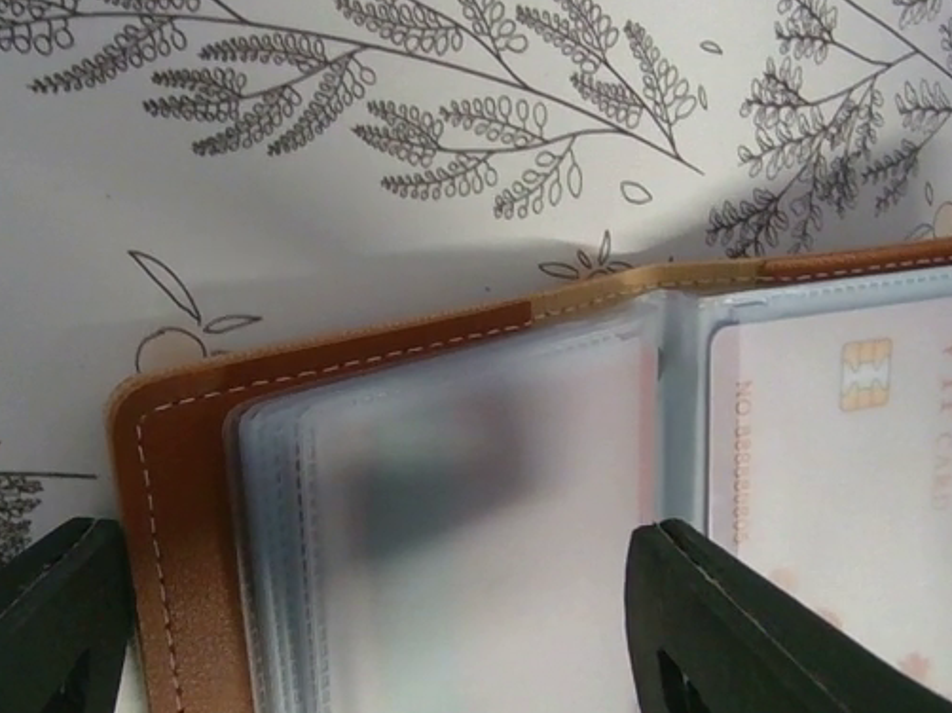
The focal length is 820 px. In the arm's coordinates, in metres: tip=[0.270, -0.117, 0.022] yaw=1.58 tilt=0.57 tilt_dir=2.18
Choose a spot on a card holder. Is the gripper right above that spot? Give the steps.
Card holder: at (224, 452)
Where the gripper would land: (349, 536)
Gap right in the picture ≈ -0.015 m
Gap up in the picture ≈ 0.013 m
Picture right, in the arm's axes = (cos(yaw), sin(yaw)) = (cos(1.58), sin(1.58)) = (-0.009, 1.000)
Picture up, in the arm's axes = (-sin(yaw), cos(yaw)) = (-1.000, -0.009)
Move = gap right * picture right + gap up * picture up = -0.015 * (-0.009, 1.000) + 0.013 * (-1.000, -0.009) = (-0.013, -0.015) m
Goal = tip + move = (0.270, -0.117) + (-0.013, -0.015) = (0.257, -0.132) m
Length of the move = sqrt((-0.013)^2 + (-0.015)^2) = 0.01985 m
Lined up (within 0.02 m)? 0.01985 < 0.02, so yes
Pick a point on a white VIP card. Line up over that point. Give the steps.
White VIP card: at (867, 408)
Where the gripper would land: (349, 536)
Gap right in the picture ≈ 0.085 m
Gap up in the picture ≈ 0.006 m
Picture right, in the arm's axes = (cos(yaw), sin(yaw)) = (cos(1.58), sin(1.58)) = (-0.009, 1.000)
Picture up, in the arm's axes = (-sin(yaw), cos(yaw)) = (-1.000, -0.009)
Move = gap right * picture right + gap up * picture up = 0.085 * (-0.009, 1.000) + 0.006 * (-1.000, -0.009) = (-0.007, 0.085) m
Goal = tip + move = (0.270, -0.117) + (-0.007, 0.085) = (0.263, -0.032) m
Length of the move = sqrt((-0.007)^2 + 0.085^2) = 0.085 m
Already lined up (within 0.02 m)? 0.085 >= 0.02, so no
